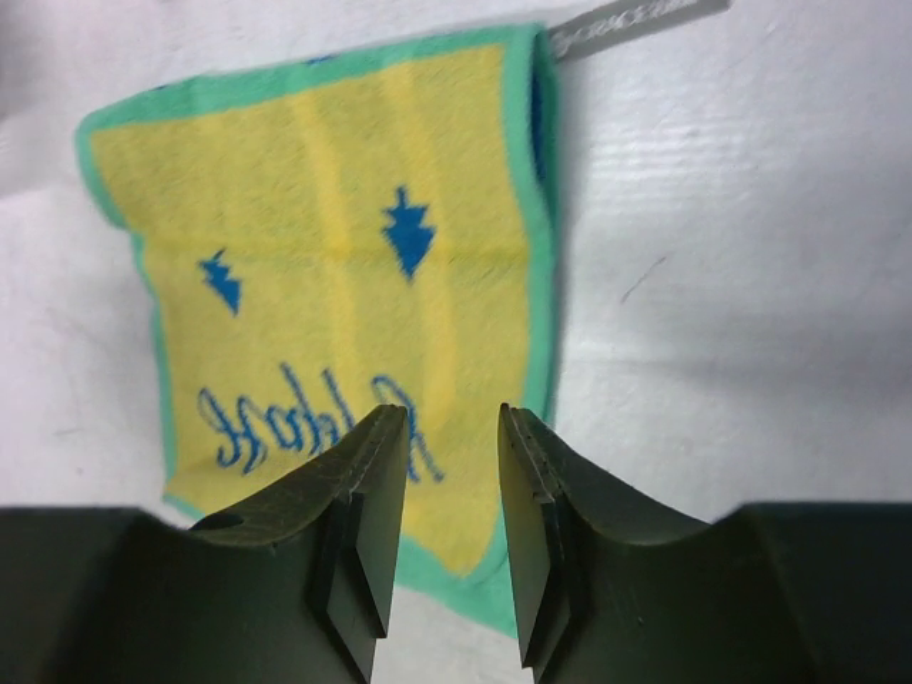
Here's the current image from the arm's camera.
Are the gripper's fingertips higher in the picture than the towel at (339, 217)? no
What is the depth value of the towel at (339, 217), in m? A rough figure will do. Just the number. 0.25
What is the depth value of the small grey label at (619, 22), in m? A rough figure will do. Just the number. 0.18
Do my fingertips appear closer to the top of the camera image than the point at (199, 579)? yes
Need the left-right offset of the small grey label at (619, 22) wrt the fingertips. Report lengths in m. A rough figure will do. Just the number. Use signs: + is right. 0.06
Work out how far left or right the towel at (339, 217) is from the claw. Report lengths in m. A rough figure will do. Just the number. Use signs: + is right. -0.05
